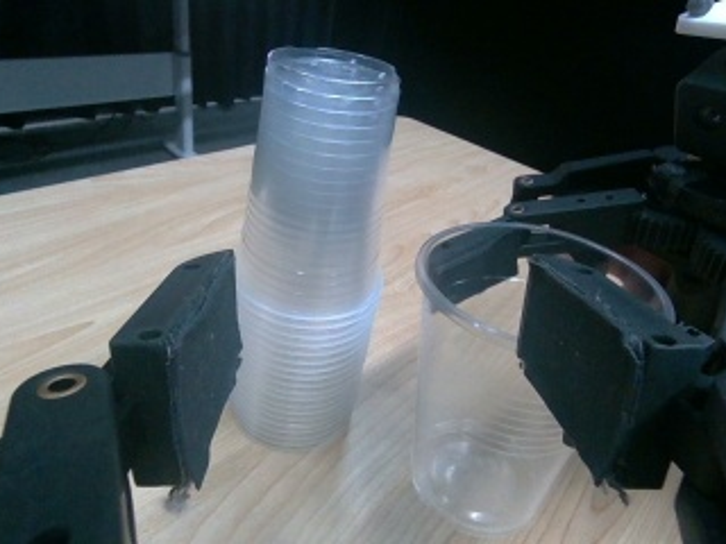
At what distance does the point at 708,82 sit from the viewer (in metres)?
0.162

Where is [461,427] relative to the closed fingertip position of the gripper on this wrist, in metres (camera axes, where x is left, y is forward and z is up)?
(-0.028, 0.042, -0.041)

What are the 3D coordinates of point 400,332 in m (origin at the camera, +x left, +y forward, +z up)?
(-0.026, 0.349, -0.042)

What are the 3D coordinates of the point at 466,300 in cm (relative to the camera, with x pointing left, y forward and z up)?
(-3.8, 18.5, -1.1)

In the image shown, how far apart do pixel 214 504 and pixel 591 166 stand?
22.0 centimetres

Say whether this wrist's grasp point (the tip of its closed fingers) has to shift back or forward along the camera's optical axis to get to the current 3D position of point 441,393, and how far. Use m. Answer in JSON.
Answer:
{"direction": "forward", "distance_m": 0.041}

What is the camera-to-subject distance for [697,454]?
68 millimetres

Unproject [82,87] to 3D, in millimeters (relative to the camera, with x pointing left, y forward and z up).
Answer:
(875, 1483, 578)

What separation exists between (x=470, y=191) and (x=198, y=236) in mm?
322

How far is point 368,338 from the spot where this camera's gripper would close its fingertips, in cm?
12.3

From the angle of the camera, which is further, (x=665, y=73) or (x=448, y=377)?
(x=665, y=73)

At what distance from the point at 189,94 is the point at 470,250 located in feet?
5.819

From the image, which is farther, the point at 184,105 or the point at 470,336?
the point at 184,105

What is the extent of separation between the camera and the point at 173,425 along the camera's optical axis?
70mm

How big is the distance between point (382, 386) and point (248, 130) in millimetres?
2112

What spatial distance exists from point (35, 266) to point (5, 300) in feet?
0.129

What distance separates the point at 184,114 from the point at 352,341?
5.731 ft

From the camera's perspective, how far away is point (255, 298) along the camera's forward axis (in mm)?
207

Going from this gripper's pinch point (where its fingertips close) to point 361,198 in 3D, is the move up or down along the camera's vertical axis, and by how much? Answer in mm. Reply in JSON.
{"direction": "up", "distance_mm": 36}

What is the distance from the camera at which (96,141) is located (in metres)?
1.853

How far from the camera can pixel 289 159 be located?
0.178 meters

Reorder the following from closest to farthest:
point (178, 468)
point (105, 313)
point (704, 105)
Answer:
1. point (178, 468)
2. point (704, 105)
3. point (105, 313)

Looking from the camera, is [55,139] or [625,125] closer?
[625,125]

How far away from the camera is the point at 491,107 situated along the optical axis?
1294 millimetres

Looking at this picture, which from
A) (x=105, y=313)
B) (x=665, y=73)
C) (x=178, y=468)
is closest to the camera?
(x=178, y=468)

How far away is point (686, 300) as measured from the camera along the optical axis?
18.1 centimetres

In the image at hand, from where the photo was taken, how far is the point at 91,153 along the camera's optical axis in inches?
69.44
